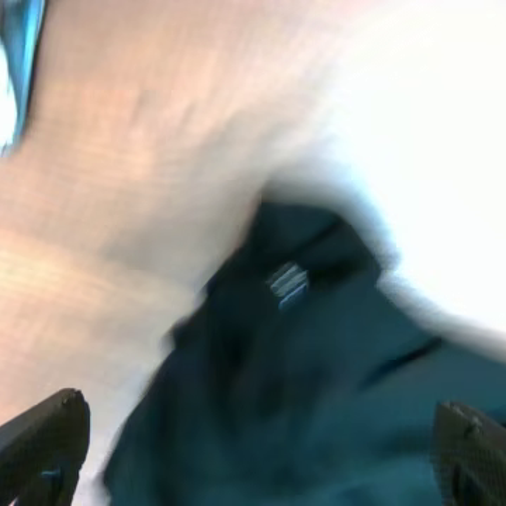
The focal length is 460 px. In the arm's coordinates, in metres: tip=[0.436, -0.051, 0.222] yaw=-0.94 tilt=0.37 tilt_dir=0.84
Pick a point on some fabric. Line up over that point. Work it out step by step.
Fabric: pixel (281, 419)
Spot straight below the gripper: (287, 272)
Offset right in the image ≈ -0.001 m
Offset up in the image ≈ -0.105 m
Image right, in the arm's axes = (cos(yaw), sin(yaw)) = (cos(-0.94), sin(-0.94)) = (0.590, -0.808)
Image up, in the arm's axes = (-sin(yaw), cos(yaw)) = (0.808, 0.590)
Move = offset right · image right + offset up · image up = -0.001 · (0.590, -0.808) + (-0.105) · (0.808, 0.590) = (-0.085, -0.061) m
New position = tip + move = (0.436, -0.051) + (-0.085, -0.061) = (0.351, -0.112) m
Distance to move = √((-0.085)² + (-0.061)²) = 0.105 m
Already lined up (within 0.02 m)? 0.105 ≥ 0.02, so no
